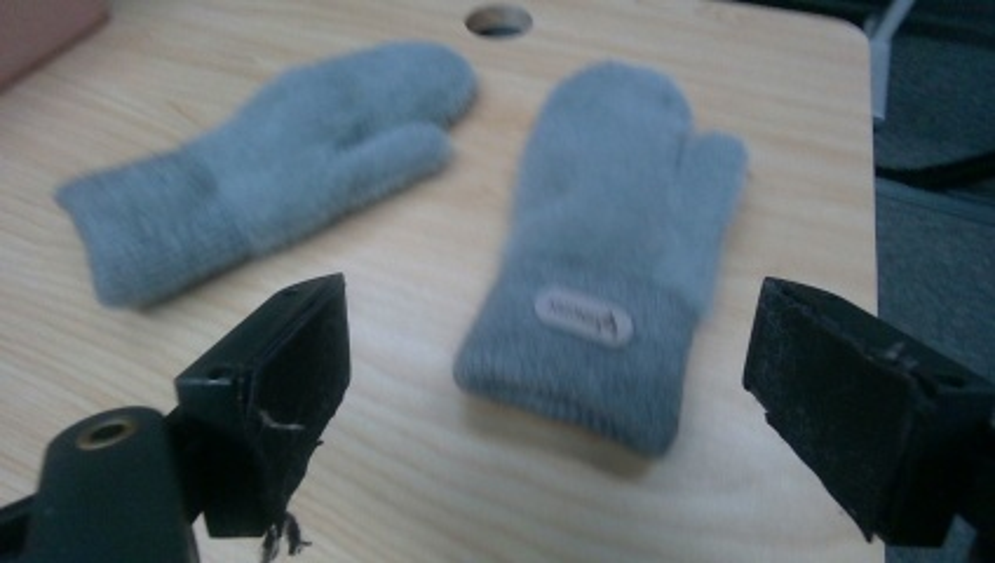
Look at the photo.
length (the small pale label) (centimetres): 3.8
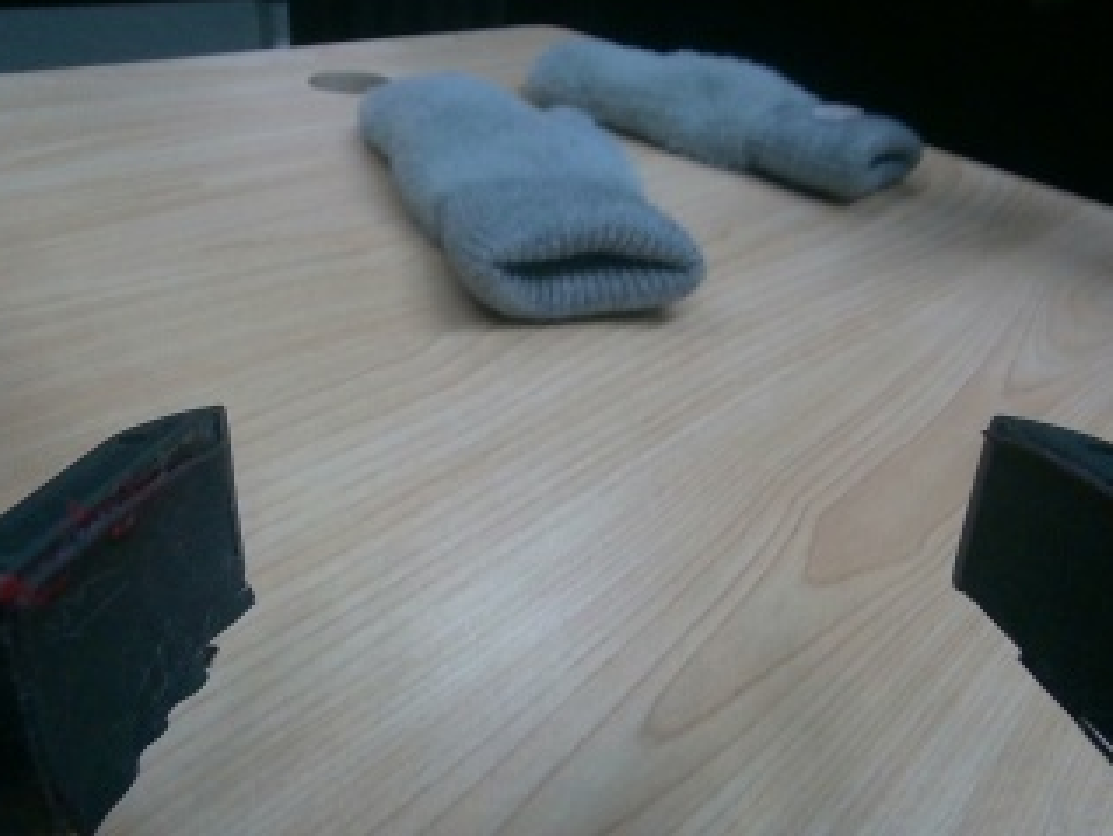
length (the mitten at column 712, row 106) (centimetres): 21.1
